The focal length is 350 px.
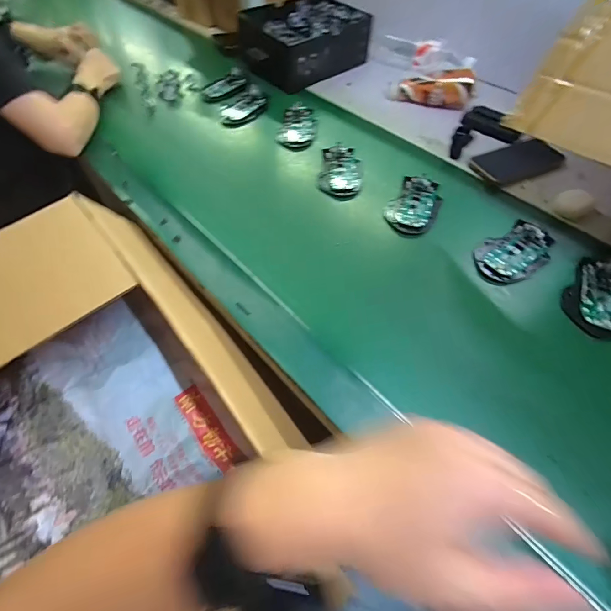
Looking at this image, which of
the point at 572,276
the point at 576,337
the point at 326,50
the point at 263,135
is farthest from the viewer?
the point at 326,50

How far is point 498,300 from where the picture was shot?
45.3 centimetres

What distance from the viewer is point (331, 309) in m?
0.548

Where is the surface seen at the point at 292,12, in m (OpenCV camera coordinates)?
(-0.030, -0.656, 0.781)

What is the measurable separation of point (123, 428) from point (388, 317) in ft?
1.300

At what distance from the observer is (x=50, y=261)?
0.437 m

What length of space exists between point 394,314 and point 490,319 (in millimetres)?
129

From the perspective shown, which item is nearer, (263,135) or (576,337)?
(576,337)

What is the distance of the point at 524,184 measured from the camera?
54.9 centimetres

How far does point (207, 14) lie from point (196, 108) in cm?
39.6

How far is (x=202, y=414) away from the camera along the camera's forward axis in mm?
465

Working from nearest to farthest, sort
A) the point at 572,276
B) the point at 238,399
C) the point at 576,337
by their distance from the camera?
the point at 238,399, the point at 576,337, the point at 572,276

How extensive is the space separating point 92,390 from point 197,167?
1.292 ft

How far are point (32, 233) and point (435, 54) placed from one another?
807 millimetres

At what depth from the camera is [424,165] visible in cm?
59.7

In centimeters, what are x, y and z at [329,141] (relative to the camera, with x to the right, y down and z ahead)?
(4.3, -29.7, 63.0)

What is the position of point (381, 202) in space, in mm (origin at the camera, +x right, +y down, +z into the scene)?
(118, -162, 545)

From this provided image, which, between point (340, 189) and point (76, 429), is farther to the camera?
point (340, 189)

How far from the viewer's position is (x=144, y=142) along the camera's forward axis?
64.4cm

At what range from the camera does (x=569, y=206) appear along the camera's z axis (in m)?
0.499

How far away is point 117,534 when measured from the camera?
0.191 m

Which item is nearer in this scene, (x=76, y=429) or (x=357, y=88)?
(x=76, y=429)

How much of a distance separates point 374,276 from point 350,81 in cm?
50.4
